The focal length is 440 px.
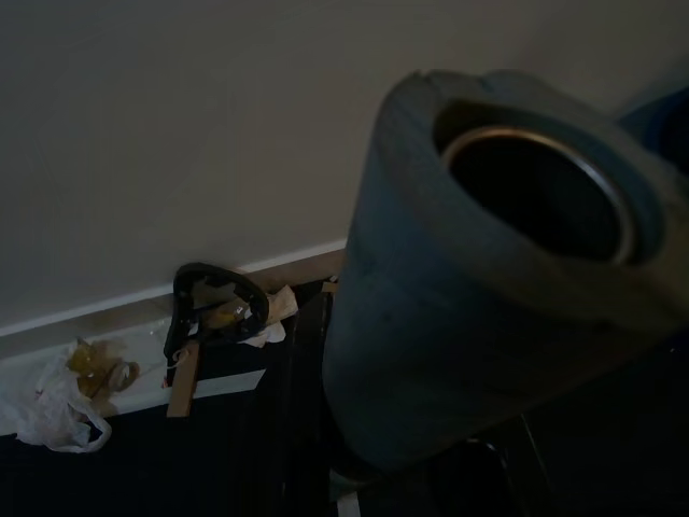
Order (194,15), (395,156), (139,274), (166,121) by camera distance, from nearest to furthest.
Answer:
(395,156)
(194,15)
(166,121)
(139,274)

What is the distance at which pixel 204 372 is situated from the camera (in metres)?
0.683

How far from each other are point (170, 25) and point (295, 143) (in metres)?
0.163

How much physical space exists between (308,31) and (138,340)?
1.901 ft

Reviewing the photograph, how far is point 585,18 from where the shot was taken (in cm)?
40.0

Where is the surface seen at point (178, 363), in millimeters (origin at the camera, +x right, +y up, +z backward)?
(-264, -166, -685)

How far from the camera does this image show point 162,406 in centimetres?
67.4

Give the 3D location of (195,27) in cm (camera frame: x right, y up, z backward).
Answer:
(-12.2, 18.5, -35.0)

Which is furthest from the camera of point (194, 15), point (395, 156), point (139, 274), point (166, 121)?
point (139, 274)

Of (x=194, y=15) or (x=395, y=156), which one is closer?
(x=395, y=156)

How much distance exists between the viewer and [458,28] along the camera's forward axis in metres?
0.388

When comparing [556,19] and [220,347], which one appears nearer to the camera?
[556,19]

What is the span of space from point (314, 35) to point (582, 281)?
381 millimetres

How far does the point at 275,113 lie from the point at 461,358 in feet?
1.374

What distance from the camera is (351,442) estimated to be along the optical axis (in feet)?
0.210

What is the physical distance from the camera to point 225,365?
0.682 metres

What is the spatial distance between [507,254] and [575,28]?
1.521 feet

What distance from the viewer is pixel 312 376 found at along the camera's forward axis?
0.216 feet

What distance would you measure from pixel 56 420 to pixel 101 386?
0.073 meters

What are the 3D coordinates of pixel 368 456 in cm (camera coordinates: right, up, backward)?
(0.3, -3.0, -6.5)

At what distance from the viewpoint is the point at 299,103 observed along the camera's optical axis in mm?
428

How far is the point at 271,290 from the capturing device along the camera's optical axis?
0.703m

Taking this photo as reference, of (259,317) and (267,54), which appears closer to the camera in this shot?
(267,54)
